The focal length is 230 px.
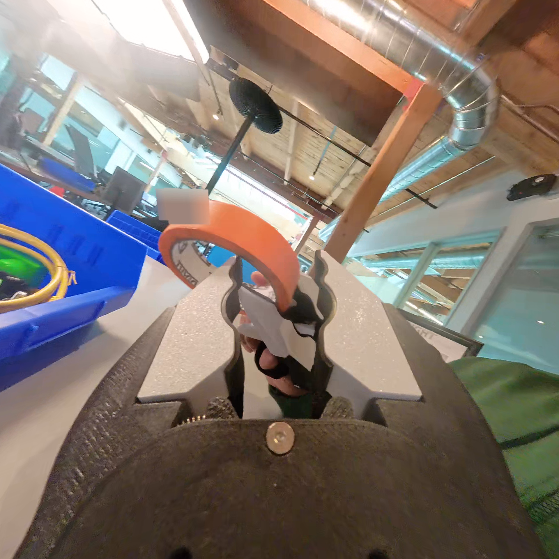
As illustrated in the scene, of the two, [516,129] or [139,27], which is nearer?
[139,27]

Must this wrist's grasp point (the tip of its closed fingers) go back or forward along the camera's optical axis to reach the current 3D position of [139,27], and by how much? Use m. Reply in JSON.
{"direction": "forward", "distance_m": 0.370}

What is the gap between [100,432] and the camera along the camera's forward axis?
55mm

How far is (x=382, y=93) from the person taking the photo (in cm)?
200.8

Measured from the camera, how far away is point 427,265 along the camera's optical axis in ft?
9.829

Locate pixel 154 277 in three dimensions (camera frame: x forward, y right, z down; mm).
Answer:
(537, -286, -4)

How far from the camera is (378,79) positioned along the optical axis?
1997 mm

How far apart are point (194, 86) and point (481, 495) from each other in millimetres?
757

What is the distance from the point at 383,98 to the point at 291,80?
0.800m

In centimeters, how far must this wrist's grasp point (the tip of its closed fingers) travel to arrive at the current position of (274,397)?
26.1

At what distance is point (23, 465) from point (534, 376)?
494mm

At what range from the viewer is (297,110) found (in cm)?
341.6

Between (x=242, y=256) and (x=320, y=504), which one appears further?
(x=242, y=256)

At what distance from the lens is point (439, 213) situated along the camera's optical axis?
128.44 inches

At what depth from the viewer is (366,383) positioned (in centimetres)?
6.5

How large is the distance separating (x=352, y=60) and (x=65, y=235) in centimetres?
263.0

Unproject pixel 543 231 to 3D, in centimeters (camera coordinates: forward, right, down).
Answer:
(187.6, 211.4, -38.8)

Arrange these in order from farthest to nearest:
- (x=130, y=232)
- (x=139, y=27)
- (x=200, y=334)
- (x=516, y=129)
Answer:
(x=516, y=129) > (x=130, y=232) > (x=139, y=27) > (x=200, y=334)

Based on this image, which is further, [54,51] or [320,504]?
[54,51]

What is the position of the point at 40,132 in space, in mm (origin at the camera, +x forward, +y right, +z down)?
(4346, -4427, -2733)

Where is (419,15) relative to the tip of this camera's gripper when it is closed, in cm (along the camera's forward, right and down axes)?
(124.1, 82.9, -154.9)

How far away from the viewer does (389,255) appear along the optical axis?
4763 millimetres

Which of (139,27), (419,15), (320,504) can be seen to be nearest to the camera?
(320,504)

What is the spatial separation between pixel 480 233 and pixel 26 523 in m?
3.113

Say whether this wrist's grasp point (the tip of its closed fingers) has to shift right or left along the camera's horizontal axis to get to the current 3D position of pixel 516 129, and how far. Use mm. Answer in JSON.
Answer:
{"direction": "right", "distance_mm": 1859}

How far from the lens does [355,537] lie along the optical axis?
0.038 metres

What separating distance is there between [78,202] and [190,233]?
444.8 centimetres
